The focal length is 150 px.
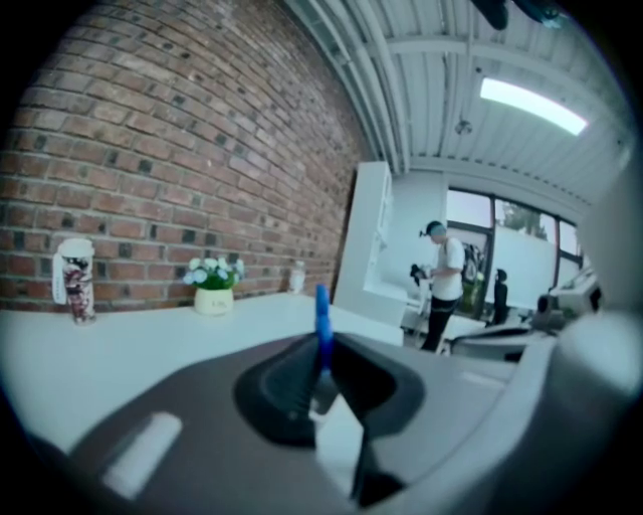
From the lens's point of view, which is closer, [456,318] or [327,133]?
[327,133]

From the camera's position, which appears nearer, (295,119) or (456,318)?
(295,119)

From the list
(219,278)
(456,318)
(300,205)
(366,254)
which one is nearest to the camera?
(219,278)

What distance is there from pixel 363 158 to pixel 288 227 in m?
1.35

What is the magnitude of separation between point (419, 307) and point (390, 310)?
46.9 cm

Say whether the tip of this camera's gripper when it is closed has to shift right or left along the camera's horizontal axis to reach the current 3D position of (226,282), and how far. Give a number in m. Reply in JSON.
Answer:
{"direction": "left", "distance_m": 0.305}

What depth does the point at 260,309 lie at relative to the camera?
1.748 ft

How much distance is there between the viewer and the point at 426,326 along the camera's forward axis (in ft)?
6.15

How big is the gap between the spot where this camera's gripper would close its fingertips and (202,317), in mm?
457

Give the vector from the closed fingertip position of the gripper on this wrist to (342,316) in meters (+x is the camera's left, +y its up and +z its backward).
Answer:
(-0.076, -0.192, -0.504)

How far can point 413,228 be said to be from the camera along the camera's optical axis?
6.768 ft

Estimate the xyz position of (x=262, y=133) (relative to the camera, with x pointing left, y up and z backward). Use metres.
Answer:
(0.249, 0.524, -0.505)

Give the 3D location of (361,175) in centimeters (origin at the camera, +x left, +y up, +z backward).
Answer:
(-35.3, 75.0, -125.1)

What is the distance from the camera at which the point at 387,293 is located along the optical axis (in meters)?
1.22

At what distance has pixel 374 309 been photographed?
1.14 meters

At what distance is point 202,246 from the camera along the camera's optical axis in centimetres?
43.1

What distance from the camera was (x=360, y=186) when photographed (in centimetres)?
125.2

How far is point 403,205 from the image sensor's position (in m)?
2.14

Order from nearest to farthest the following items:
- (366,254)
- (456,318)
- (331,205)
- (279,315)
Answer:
(279,315)
(331,205)
(366,254)
(456,318)

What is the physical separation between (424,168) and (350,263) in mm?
2172

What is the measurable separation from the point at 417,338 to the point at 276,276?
83.50 inches

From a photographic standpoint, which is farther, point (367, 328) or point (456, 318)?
point (456, 318)

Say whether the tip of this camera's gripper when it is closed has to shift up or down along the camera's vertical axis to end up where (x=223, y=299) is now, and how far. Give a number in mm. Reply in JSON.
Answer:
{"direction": "down", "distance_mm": 75}

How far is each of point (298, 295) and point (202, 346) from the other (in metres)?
0.55

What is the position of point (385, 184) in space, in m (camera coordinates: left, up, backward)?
(-0.547, 0.640, -1.184)

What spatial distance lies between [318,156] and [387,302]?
1.14 m

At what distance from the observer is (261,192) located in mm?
586
